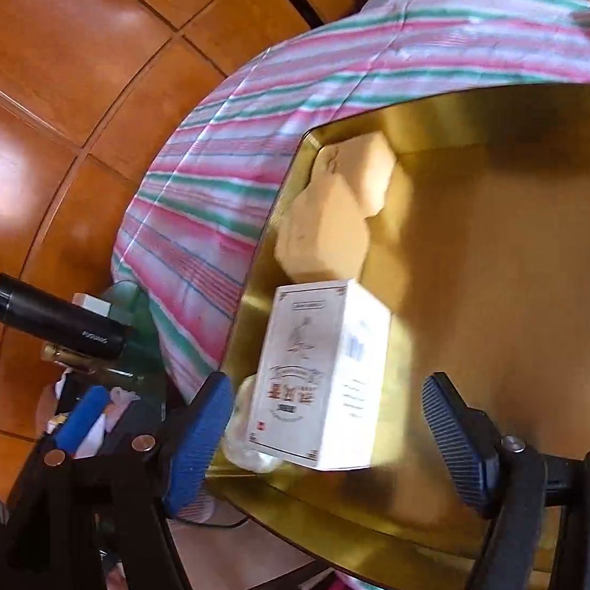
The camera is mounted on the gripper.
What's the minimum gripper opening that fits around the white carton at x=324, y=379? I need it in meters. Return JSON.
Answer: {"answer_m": 0.072}
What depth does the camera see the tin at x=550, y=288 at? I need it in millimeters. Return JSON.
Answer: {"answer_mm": 157}
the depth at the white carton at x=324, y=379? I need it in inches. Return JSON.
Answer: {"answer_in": 6.0}
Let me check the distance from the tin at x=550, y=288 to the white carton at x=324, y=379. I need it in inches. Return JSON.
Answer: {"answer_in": 5.3}
